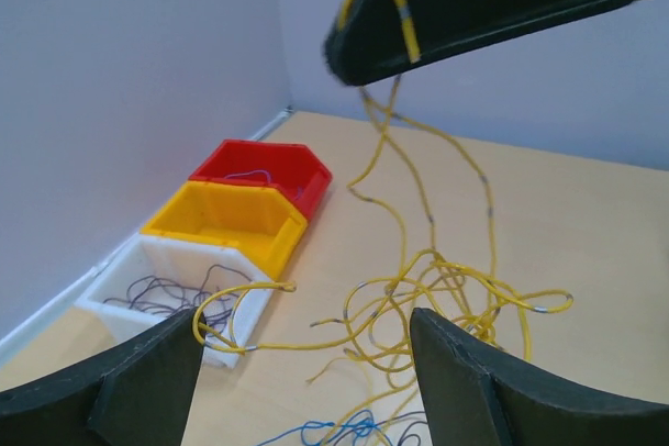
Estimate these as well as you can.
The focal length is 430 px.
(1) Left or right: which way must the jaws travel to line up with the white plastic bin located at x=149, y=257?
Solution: Hmm, left.
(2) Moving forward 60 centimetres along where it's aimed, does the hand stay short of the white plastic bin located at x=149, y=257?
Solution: no
